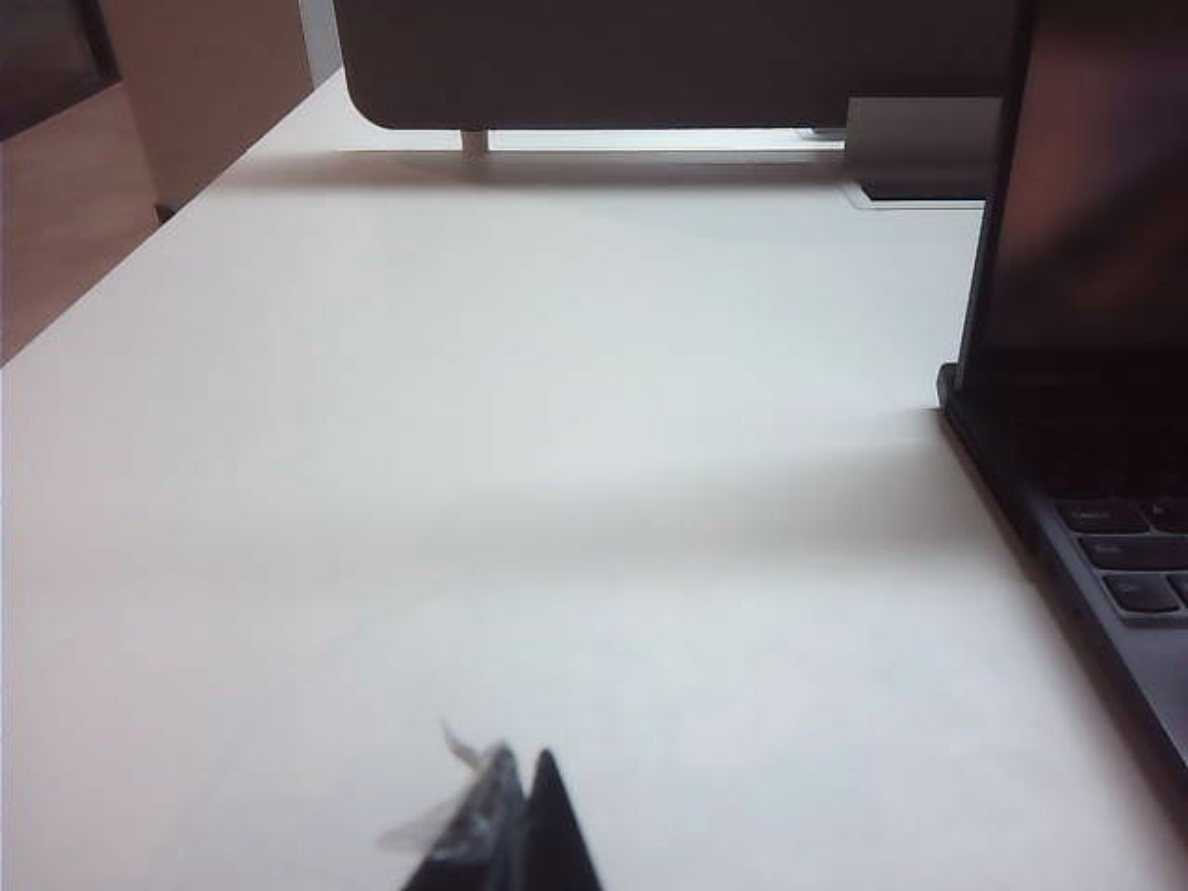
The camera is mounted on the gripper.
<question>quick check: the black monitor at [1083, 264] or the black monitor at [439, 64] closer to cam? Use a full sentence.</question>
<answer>In this photo, of the black monitor at [1083, 264] and the black monitor at [439, 64], the one closer to the camera is the black monitor at [1083, 264].</answer>
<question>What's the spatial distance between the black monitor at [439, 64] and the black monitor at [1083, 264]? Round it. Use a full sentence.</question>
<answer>The real-world distance between the black monitor at [439, 64] and the black monitor at [1083, 264] is approximately 53 centimetres.</answer>
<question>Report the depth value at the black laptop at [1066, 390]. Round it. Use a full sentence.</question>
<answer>The black laptop at [1066, 390] appears at a camera distance of 37 centimetres.</answer>
